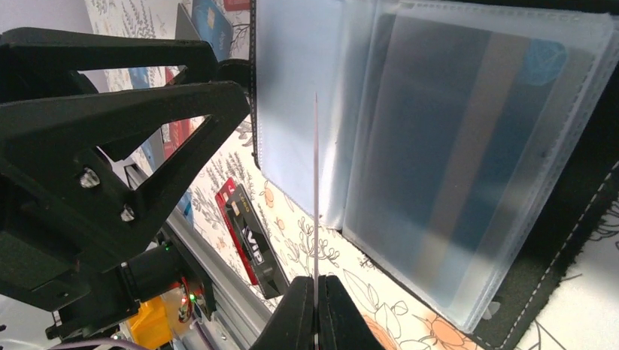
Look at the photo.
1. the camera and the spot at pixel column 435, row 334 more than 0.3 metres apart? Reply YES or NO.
NO
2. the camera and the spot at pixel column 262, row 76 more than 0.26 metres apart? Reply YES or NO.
NO
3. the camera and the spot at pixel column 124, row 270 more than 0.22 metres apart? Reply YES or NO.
YES
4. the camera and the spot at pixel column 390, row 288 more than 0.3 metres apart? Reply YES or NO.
NO
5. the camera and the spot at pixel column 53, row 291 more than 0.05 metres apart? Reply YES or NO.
YES
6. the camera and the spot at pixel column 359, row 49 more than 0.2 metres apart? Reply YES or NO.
NO
